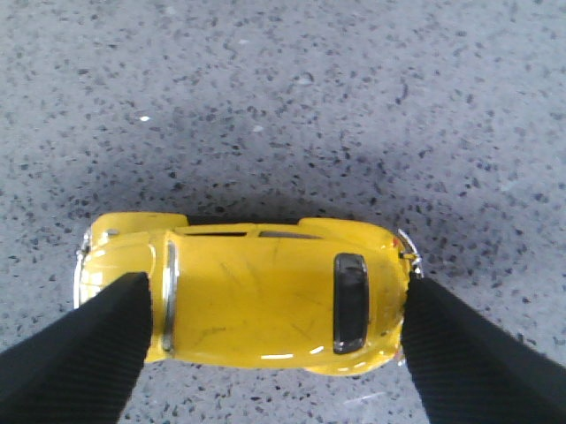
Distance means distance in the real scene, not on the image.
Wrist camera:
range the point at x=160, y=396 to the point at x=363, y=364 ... 8 cm
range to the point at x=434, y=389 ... 10 cm
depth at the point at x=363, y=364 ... 12 cm
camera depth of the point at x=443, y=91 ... 15 cm
